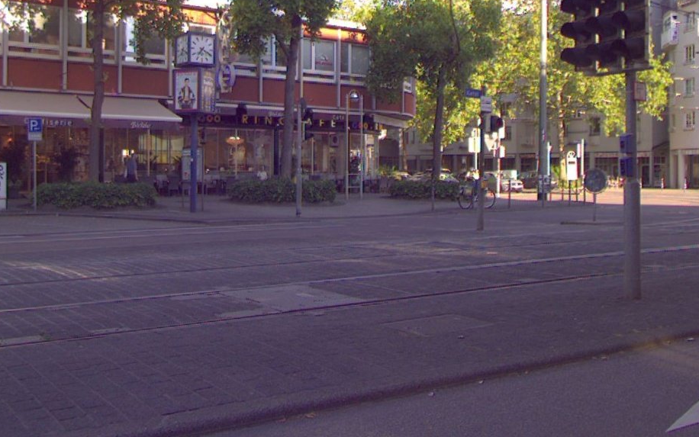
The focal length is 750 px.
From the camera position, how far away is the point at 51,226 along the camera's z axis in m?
17.7

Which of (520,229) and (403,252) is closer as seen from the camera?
(403,252)

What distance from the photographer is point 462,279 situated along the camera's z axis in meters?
9.06

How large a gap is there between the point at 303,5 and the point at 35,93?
11245mm

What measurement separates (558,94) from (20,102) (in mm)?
60371

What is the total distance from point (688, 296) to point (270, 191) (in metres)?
20.4

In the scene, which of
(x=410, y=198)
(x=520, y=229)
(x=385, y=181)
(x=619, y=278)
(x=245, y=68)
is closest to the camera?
(x=619, y=278)

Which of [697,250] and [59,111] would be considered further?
[59,111]

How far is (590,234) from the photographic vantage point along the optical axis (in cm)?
1528

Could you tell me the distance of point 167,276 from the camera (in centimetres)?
871

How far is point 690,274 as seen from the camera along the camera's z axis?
9833mm

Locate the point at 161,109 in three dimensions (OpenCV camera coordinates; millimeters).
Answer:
(-7267, -4009, 28096)

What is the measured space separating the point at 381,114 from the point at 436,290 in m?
32.3

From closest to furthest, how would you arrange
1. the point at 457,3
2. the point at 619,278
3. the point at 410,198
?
the point at 619,278, the point at 410,198, the point at 457,3

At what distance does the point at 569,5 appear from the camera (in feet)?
27.2

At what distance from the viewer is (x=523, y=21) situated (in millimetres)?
73178

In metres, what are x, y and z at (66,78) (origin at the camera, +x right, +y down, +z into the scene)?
(-10.86, -5.14, 27.45)

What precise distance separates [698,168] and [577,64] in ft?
213

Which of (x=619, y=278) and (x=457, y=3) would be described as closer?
(x=619, y=278)

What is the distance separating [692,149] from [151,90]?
207 feet

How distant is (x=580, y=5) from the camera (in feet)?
27.0

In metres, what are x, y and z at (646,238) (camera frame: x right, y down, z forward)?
(5.42, 0.31, 14.73)

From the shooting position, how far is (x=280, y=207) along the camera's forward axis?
23928 mm
